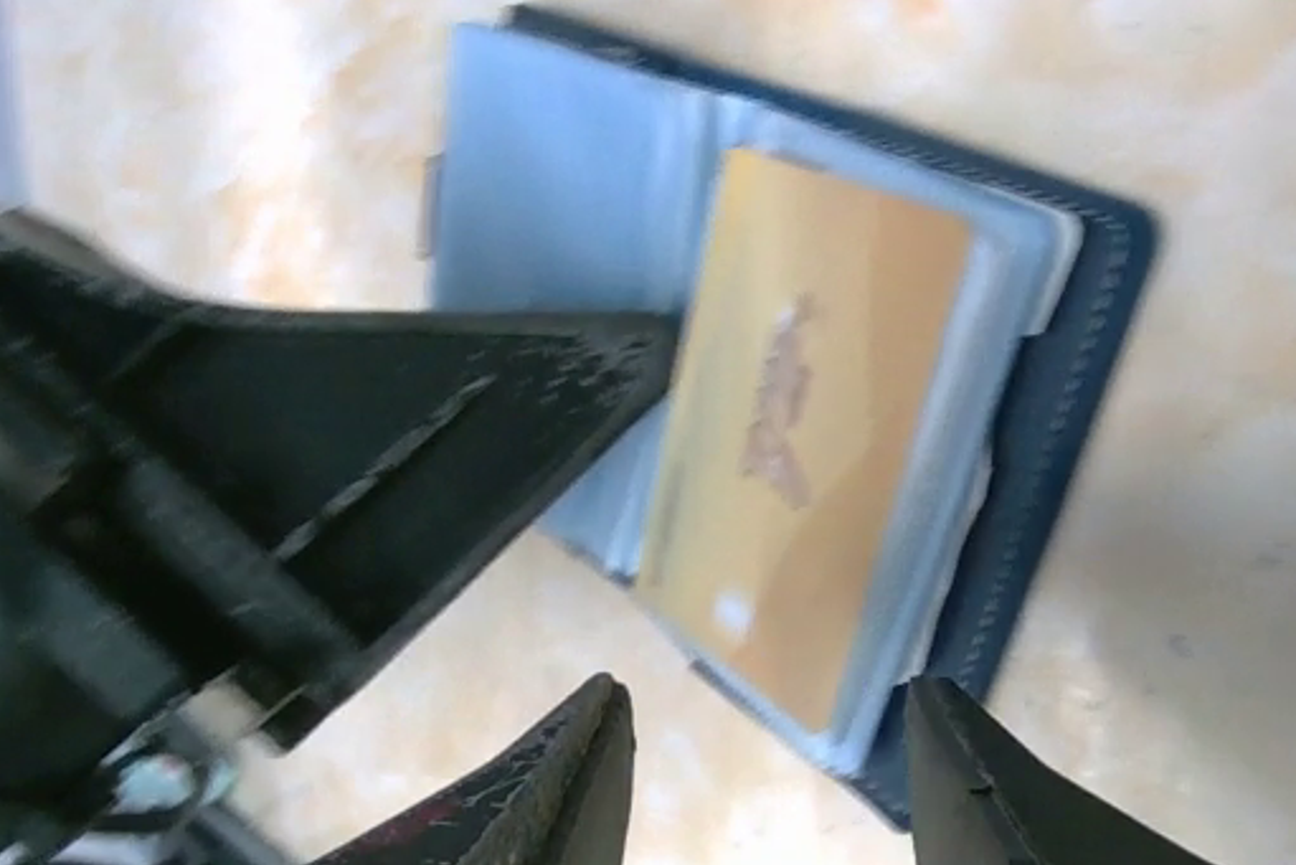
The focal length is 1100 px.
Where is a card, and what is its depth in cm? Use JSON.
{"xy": [835, 257], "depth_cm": 16.4}
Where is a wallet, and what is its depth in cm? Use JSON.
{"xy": [597, 130], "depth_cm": 19.9}
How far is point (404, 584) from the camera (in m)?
0.188
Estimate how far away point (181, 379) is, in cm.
17.8
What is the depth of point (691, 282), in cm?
19.8
